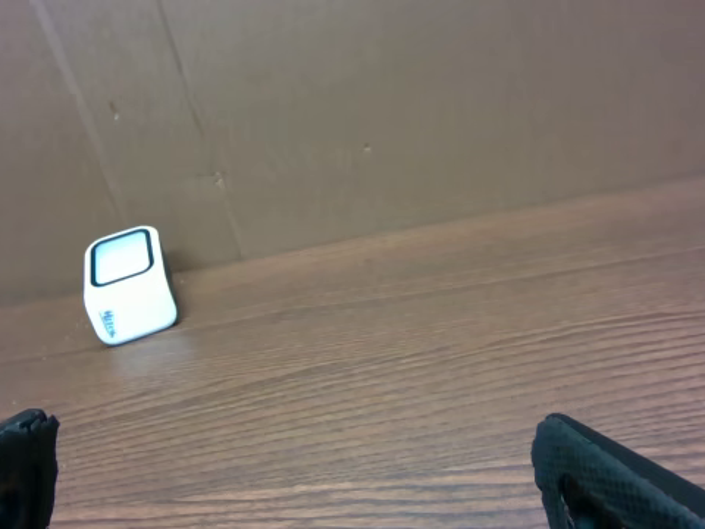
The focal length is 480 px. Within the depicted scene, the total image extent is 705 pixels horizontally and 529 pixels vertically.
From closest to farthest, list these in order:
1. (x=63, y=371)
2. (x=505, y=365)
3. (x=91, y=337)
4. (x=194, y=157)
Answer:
(x=505, y=365) → (x=63, y=371) → (x=91, y=337) → (x=194, y=157)

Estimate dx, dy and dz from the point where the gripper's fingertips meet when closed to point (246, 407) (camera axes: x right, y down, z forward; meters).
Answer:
(-0.077, 0.081, 0.285)

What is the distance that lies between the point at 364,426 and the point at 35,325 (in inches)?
19.38

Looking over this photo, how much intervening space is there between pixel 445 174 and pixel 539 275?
18.7 cm

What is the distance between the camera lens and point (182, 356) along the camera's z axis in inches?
18.14

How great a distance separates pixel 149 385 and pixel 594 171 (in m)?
0.559

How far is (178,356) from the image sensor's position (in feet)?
1.517

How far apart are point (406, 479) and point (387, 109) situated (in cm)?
41.3

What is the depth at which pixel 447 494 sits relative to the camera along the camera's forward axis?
0.931ft

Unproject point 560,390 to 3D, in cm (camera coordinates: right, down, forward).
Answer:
(14.2, 8.6, 34.1)

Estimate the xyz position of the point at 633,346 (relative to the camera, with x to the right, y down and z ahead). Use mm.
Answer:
(204, 60, 367)

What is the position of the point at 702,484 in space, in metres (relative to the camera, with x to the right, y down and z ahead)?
(0.183, 0.115, 0.267)

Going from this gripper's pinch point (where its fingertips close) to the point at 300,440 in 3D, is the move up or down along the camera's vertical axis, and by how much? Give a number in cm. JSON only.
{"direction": "down", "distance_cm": 9.1}

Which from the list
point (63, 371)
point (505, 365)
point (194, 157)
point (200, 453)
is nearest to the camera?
point (200, 453)

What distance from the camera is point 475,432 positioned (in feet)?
1.052

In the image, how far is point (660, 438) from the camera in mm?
295

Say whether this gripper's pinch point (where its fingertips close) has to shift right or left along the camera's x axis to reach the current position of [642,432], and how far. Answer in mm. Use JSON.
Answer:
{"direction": "right", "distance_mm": 181}

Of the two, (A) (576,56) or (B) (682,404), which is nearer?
(B) (682,404)

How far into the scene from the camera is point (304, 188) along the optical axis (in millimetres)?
606

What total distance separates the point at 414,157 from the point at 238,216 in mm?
238

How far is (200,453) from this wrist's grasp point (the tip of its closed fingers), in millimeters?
289

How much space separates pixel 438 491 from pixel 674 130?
523 millimetres

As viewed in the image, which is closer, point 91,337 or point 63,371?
point 63,371

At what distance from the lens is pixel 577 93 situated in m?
0.562

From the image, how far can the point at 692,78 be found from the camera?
1.830ft

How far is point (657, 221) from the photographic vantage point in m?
0.527

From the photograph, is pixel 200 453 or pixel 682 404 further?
pixel 200 453
